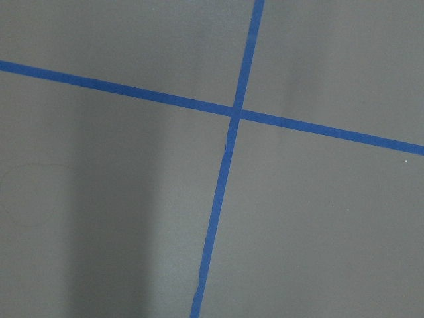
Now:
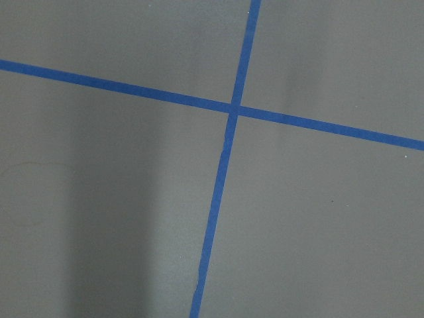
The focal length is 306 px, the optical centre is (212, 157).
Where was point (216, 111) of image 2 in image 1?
[218, 114]
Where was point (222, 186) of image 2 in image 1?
[223, 189]
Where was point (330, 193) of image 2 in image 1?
[331, 196]
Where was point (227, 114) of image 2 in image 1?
[229, 117]
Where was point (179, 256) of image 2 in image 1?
[179, 258]
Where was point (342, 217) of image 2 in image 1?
[342, 221]
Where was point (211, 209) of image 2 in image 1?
[212, 211]
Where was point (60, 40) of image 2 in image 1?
[64, 42]
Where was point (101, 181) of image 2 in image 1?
[103, 183]
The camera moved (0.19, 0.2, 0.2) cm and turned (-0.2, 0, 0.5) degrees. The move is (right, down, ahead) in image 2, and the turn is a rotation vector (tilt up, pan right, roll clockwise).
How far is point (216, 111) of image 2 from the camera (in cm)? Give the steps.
Match in image 1: (218, 114)
Lens distortion: small
Corrected for the turn = (218, 114) rotated by (0.2, 0, -0.5) degrees = (218, 113)
Disparity in x = 218 − 216 = 2 px, too small to triangulate
Depth by eye ≈ 32.2 cm
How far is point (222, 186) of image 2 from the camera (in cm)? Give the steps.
Match in image 1: (223, 189)
Lens distortion: small
Corrected for the turn = (223, 189) rotated by (0.2, 0, -0.5) degrees = (223, 188)
Disparity in y = 188 − 186 = 2 px, too small to triangulate
Depth by eye ≈ 33.1 cm
